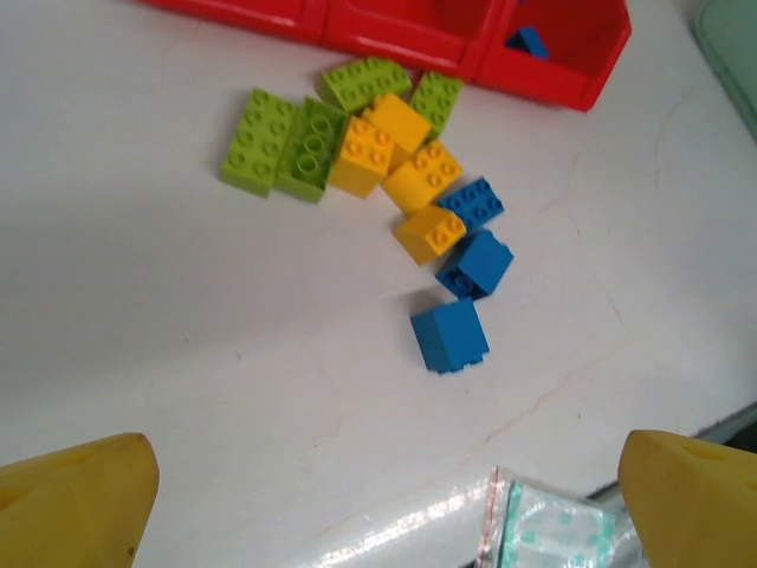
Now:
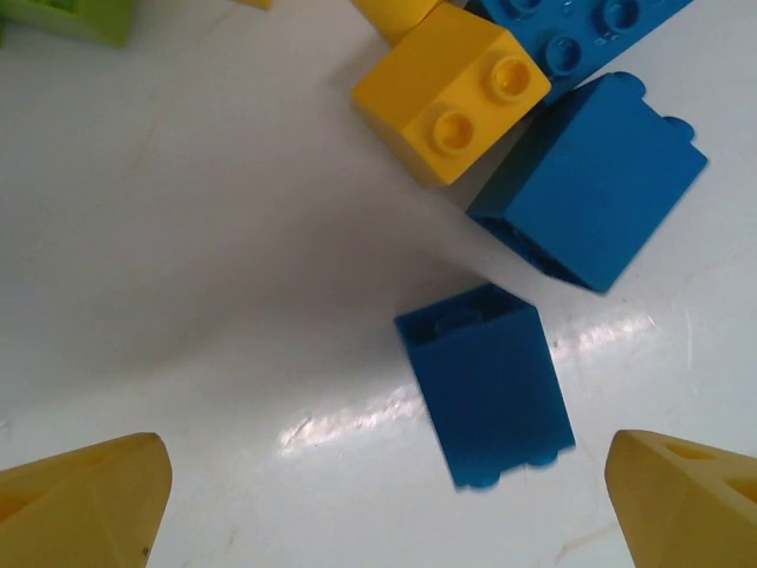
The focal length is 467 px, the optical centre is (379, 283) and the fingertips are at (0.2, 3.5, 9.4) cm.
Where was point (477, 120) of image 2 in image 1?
[448, 235]
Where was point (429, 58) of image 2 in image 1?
[429, 218]
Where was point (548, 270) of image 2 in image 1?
[466, 297]
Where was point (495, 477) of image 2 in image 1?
[461, 366]
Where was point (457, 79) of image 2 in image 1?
[440, 223]
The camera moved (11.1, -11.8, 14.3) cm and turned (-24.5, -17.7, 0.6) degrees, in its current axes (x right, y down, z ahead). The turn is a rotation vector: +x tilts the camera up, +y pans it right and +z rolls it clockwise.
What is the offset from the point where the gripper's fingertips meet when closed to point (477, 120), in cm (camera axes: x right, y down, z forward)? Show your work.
Match in image 1: (448, 235)
Lens distortion: small
Without the rotation = (448, 235) rotated by (24.5, 17.7, -0.6) degrees = (634, -14)
Shift in x = 634 - 477 = 157 px
Pixels from centre = 634 - 379 = 255 px
Depth = (focal length * move right - pixels from centre * move ahead) / shift = (467 * 11.1 - 255 * 14.3) / 157 = (5183.7 - 3646.5) / 157 = 1537.2 / 157 = 9.8 cm
Right of the camera = (x - centre x) * depth / focal length = (477 - 379) * 9.8 / 467 = 2.1 cm
Down from the camera = (y - centre y) * depth / focal length = (120 - 283) * 9.8 / 467 = -3.4 cm
From the fingertips = (right, down, depth) - fingertips = (2.1, -3.4, 9.8) - (0.2, 3.5, 9.4) = (1.9, -6.9, 0.4) cm
Between the fingers? no
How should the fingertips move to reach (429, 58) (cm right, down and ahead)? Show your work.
Match in image 1: (429, 218)
Lens distortion: small
Without the rotation = (429, 218) rotated by (24.5, 17.7, -0.6) degrees = (610, -36)
Shift in x = 610 - 429 = 181 px
Pixels from centre = 610 - 379 = 231 px
Depth = (focal length * move right - pixels from centre * move ahead) / shift = (467 * 11.1 - 231 * 14.3) / 181 = (5183.7 - 3303.3) / 181 = 1880.4 / 181 = 10.4 cm
Right of the camera = (x - centre x) * depth / focal length = (429 - 379) * 10.4 / 467 = 1.1 cm
Down from the camera = (y - centre y) * depth / focal length = (58 - 283) * 10.4 / 467 = -5.0 cm
From the fingertips = (right, down, depth) - fingertips = (1.1, -5.0, 10.4) - (0.2, 3.5, 9.4) = (0.9, -8.5, 1.0) cm
Between the fingers? no
